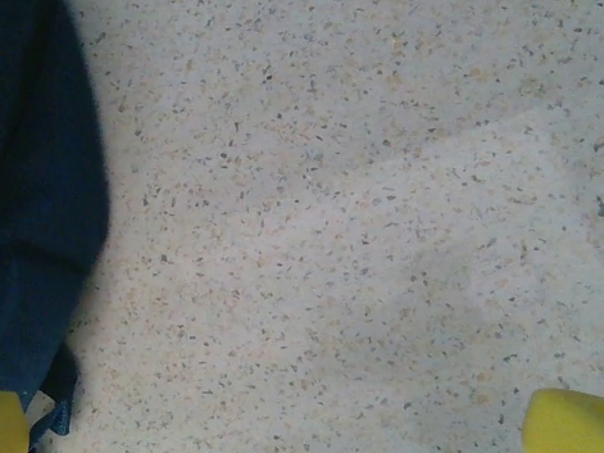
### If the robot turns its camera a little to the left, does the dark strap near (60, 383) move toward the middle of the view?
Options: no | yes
yes

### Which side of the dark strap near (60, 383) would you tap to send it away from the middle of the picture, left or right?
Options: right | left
right

